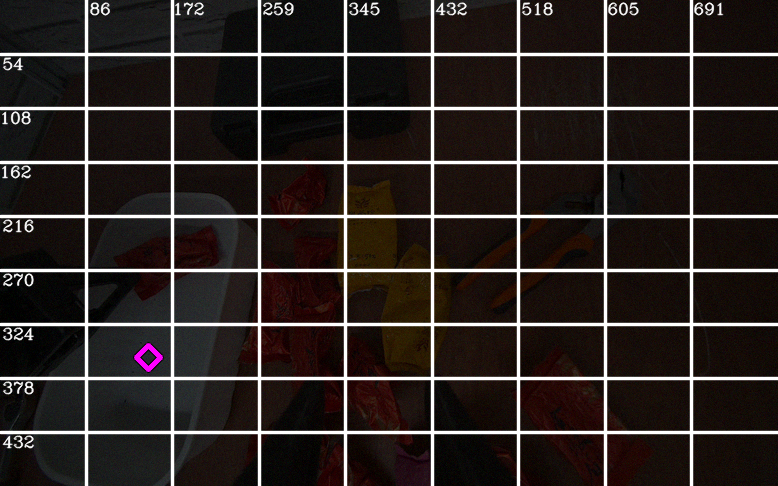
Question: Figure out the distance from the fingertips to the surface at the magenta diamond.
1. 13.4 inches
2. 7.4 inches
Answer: 1

